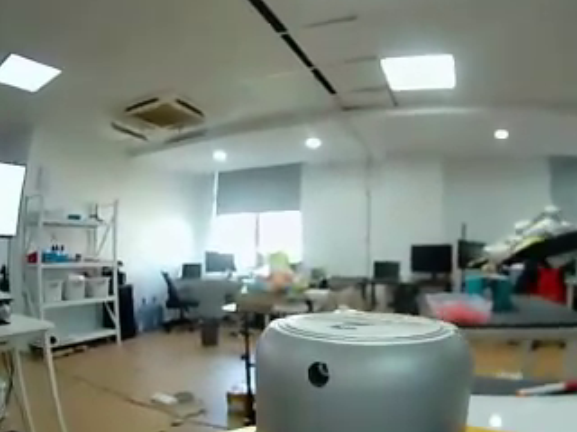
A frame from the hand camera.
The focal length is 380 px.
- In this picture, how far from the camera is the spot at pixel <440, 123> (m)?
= 3.93
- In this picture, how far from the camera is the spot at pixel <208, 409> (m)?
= 2.36
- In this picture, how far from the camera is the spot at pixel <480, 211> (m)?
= 4.57
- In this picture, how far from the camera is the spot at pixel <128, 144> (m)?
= 5.05
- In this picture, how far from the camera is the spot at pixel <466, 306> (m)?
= 1.32
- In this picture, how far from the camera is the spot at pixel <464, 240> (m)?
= 4.54
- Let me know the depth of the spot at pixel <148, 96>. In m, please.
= 3.58
